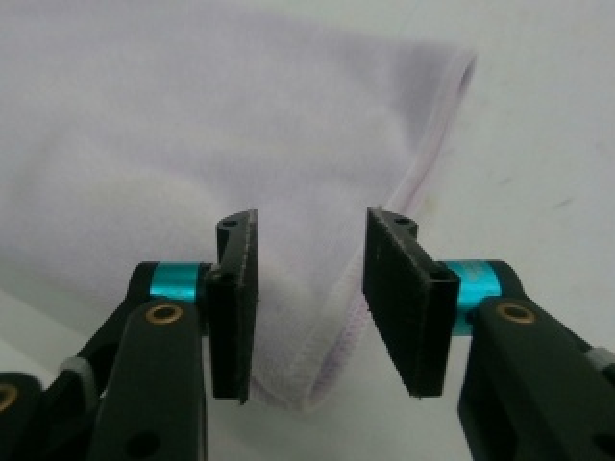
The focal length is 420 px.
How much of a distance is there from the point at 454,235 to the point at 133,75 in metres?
0.17

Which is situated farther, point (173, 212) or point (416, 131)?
point (416, 131)

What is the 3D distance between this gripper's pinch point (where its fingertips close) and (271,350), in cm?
2.8

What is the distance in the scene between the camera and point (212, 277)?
71mm

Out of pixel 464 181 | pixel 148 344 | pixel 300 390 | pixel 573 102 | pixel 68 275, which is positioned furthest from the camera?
pixel 573 102

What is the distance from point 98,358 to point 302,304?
0.229ft

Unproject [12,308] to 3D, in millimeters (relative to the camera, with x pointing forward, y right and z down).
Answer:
(145, -110, 29)

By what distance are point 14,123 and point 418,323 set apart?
0.20 metres

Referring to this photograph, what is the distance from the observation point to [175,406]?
0.05 meters

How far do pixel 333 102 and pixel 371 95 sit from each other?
0.74 inches

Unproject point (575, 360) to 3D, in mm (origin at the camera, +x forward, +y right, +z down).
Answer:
(60, 36, 18)

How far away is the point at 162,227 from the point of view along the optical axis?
5.71 inches

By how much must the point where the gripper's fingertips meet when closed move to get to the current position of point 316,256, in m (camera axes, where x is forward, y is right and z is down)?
(0.026, 0.004, 0.002)

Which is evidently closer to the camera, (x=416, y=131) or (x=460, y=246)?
(x=460, y=246)

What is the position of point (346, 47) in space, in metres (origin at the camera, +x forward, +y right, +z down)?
(0.219, 0.020, -0.095)

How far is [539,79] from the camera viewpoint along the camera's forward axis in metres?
0.23

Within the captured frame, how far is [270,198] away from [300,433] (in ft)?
0.27

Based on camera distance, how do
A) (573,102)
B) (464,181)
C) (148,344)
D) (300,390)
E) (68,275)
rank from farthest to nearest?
1. (573,102)
2. (464,181)
3. (68,275)
4. (300,390)
5. (148,344)

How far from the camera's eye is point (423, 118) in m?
0.19

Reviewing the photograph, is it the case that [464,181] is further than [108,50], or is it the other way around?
[108,50]

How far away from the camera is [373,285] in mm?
97

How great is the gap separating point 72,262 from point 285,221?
0.08m

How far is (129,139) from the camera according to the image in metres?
0.18

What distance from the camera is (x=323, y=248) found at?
141mm

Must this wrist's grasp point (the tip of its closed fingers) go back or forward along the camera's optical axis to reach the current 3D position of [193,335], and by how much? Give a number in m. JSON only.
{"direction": "back", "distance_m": 0.052}

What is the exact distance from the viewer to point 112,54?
215 mm

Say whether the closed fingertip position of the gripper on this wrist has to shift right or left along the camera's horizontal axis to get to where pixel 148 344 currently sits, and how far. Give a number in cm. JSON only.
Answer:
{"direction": "left", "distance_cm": 2.1}
